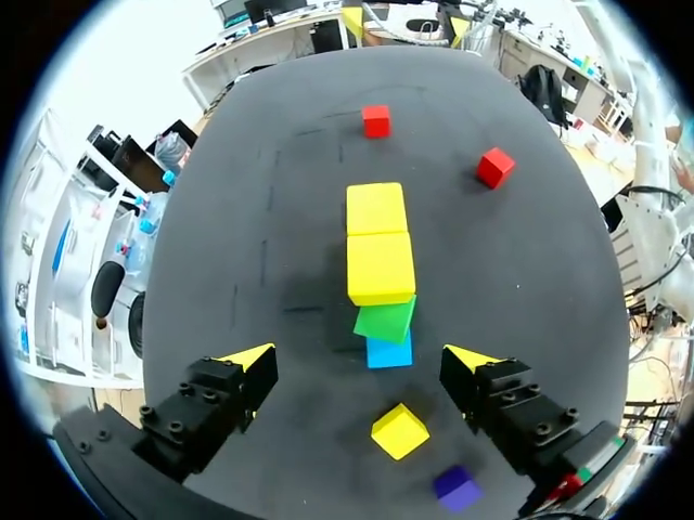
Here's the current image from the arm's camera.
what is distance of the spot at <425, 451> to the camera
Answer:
14.0 cm
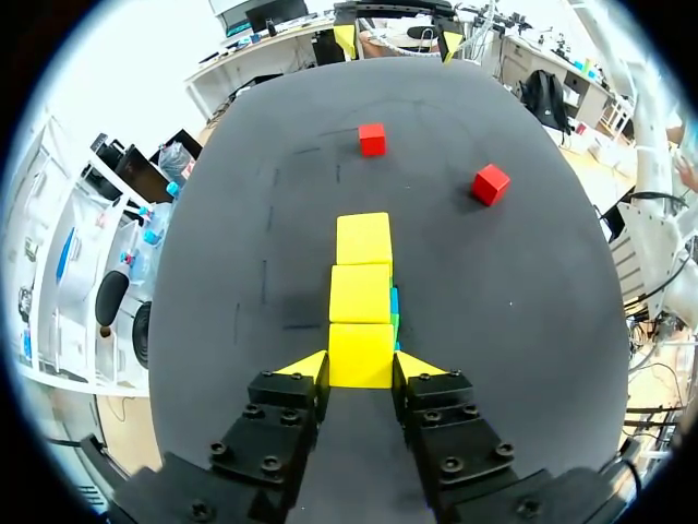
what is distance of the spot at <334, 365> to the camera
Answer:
10.0 cm
